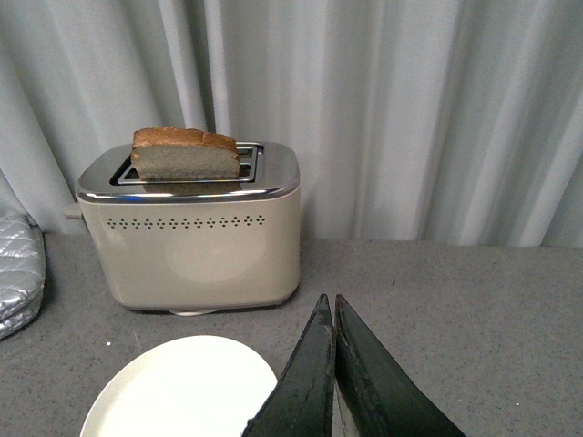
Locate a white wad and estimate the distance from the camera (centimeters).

I don't see the white wad anywhere in the frame.

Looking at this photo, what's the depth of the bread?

Depth: 34.3 centimeters.

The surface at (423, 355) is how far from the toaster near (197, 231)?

Estimated: 29.3 centimeters.

